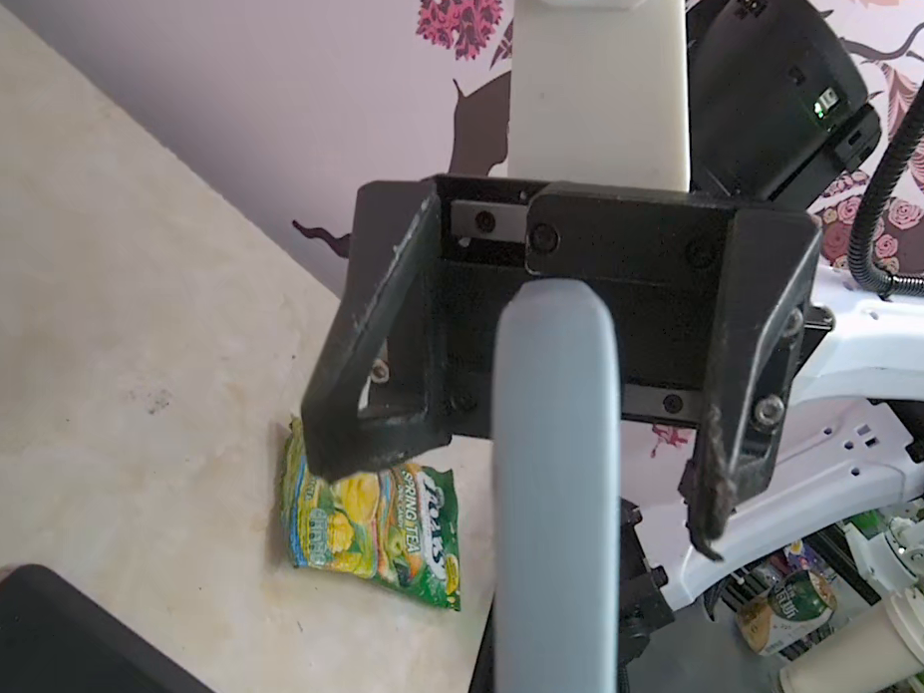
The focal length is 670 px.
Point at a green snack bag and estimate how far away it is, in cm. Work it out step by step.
Pixel: (376, 523)
Opposite edges: (281, 487), (456, 537)
Size in pixels = sqrt((456 - 281)**2 + (537 - 487)**2) = 182 px
Actual size ~ 14.6 cm
Distance = focal length * actual size / size in pixels = 670 * 14.6 / 182 = 53.7 cm
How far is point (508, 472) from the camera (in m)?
0.059
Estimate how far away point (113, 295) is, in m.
0.493
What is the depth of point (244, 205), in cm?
73.8
